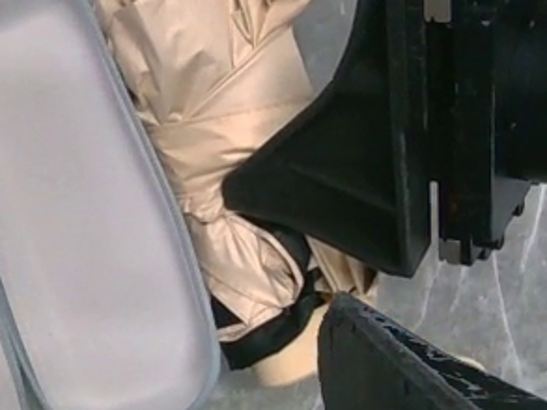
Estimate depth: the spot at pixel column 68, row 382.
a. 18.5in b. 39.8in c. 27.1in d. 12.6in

d

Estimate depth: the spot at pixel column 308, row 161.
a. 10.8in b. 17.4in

a

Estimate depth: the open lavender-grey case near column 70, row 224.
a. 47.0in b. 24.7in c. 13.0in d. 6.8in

c

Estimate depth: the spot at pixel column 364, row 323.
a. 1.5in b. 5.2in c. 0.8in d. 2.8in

b

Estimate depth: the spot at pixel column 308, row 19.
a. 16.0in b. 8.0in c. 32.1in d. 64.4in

a

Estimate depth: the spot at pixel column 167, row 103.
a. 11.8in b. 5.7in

a

